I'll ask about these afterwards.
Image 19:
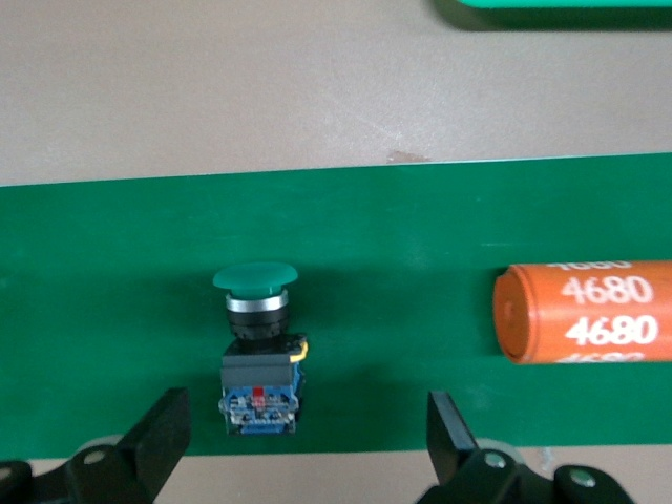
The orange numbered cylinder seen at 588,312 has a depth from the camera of sixteen centimetres.
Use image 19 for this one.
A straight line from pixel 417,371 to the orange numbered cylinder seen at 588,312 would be eight centimetres long.
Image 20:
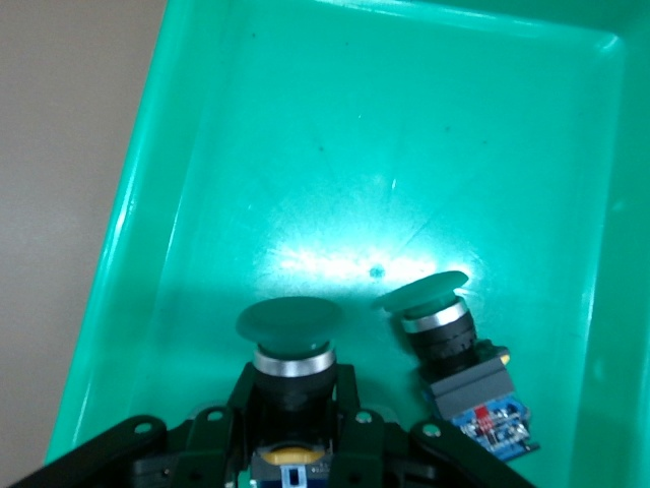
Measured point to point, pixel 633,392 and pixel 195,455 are eighteen centimetres apart.
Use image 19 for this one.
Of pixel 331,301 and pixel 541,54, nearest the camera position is pixel 331,301.
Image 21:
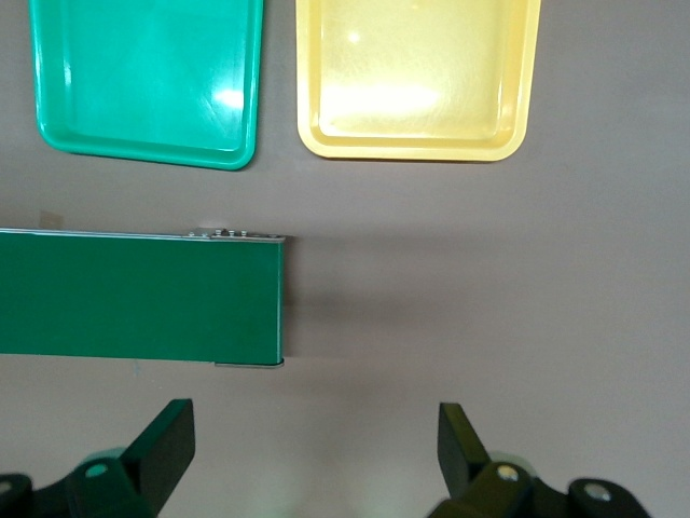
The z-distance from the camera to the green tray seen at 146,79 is forty-nine centimetres.
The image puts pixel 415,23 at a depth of forty-eight centimetres.
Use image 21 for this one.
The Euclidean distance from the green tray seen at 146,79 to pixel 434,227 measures thirty-nine centimetres.
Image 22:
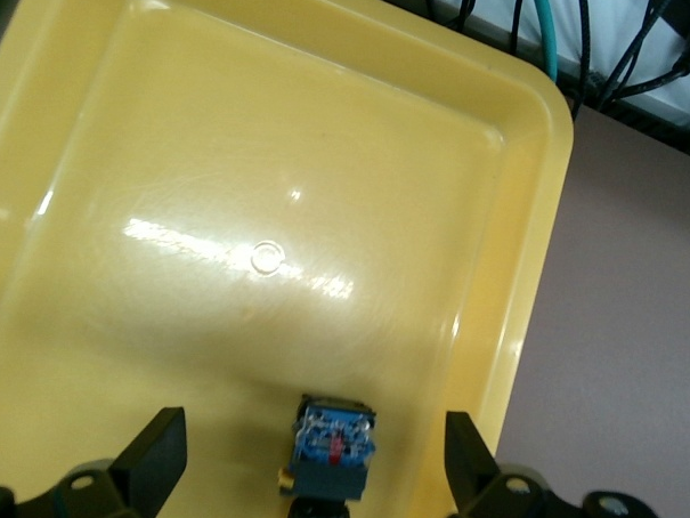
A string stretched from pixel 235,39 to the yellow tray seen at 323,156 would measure eight centimetres.
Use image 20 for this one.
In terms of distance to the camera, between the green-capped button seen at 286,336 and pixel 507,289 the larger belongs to pixel 507,289.
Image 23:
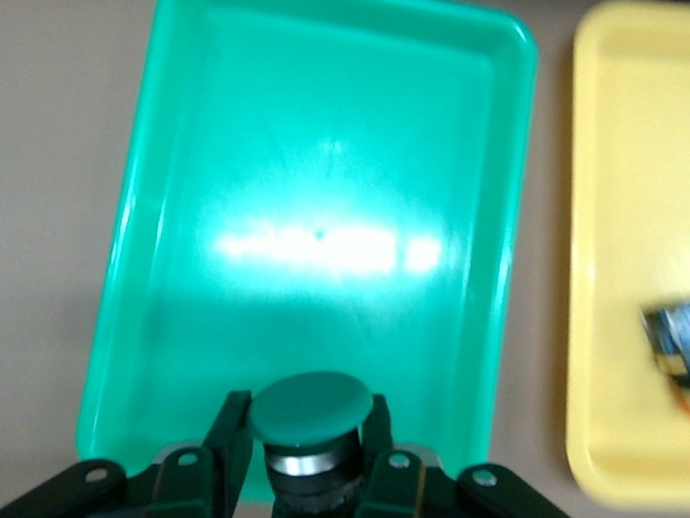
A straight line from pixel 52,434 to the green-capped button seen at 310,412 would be twenty-five centimetres long.
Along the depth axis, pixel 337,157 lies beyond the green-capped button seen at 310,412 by nineteen centimetres.
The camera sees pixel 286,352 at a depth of thirty-three centimetres.
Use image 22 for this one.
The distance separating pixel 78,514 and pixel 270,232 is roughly fifteen centimetres.
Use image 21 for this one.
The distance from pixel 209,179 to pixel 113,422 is thirty-nine centimetres.
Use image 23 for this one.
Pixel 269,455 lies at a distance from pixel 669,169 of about thirty-six centimetres.
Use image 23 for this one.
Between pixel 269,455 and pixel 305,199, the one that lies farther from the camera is pixel 305,199.
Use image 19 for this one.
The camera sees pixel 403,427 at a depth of twenty-one centimetres.
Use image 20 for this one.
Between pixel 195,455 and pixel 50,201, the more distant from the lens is pixel 50,201.
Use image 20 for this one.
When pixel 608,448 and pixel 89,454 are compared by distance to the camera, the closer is pixel 89,454.
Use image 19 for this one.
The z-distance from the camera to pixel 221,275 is twenty centimetres.
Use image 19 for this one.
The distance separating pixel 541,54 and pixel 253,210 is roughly twenty-one centimetres.
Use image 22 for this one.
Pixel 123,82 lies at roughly twenty-two centimetres from the camera.
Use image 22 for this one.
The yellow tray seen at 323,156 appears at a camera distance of twenty-four centimetres.
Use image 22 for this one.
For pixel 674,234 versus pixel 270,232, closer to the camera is pixel 270,232.
